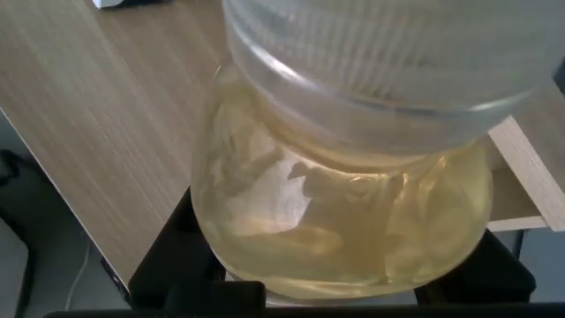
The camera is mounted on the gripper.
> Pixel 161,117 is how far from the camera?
I'd estimate 378 millimeters.
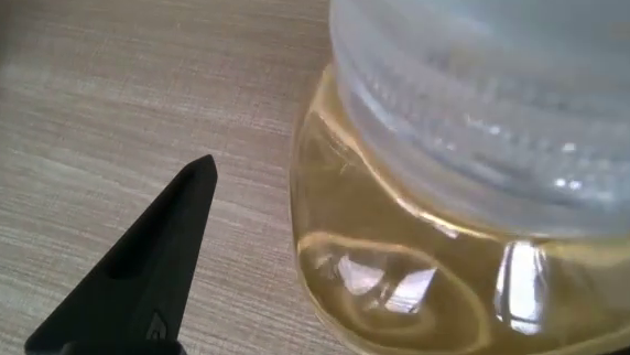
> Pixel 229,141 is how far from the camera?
I'd estimate 223 millimeters.
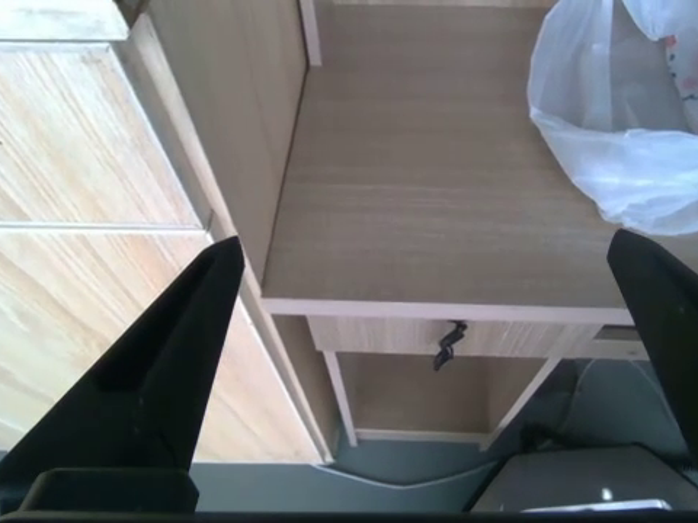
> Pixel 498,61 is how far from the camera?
I'd estimate 598 millimeters.
